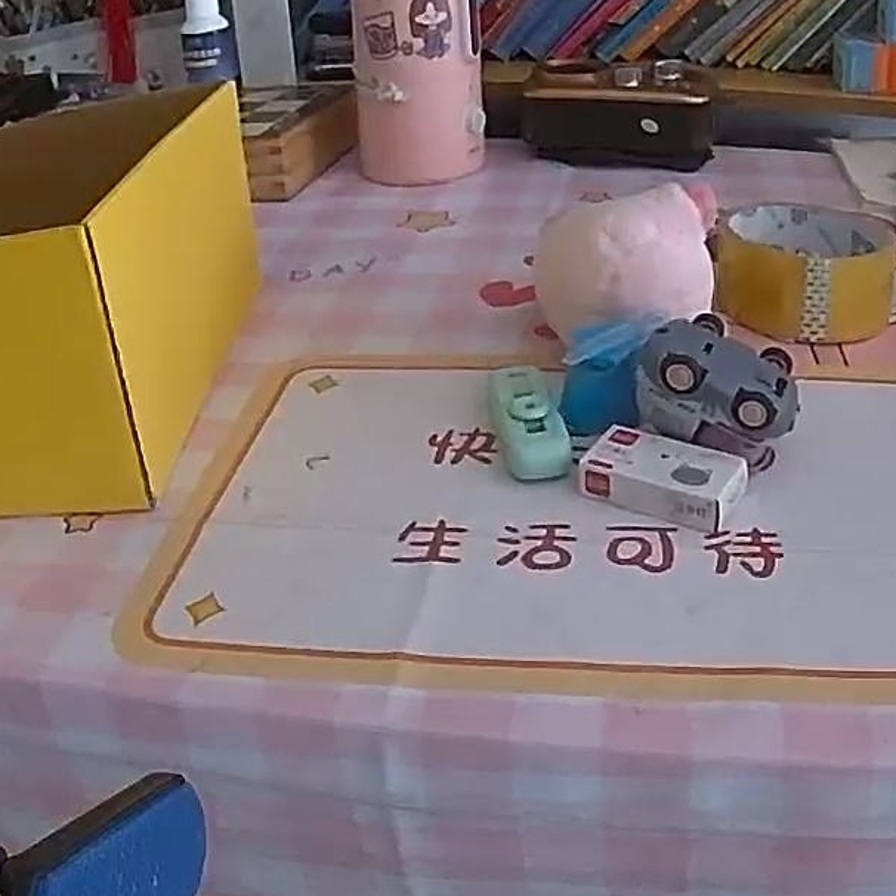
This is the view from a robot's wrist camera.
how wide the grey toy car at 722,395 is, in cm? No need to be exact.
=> 4 centimeters.
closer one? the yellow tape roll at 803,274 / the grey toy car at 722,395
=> The grey toy car.
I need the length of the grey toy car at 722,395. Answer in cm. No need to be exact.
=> 6 centimeters.
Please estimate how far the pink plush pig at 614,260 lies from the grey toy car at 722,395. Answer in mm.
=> 80 millimeters.
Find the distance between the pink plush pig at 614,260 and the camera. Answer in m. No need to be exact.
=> 0.44 meters.
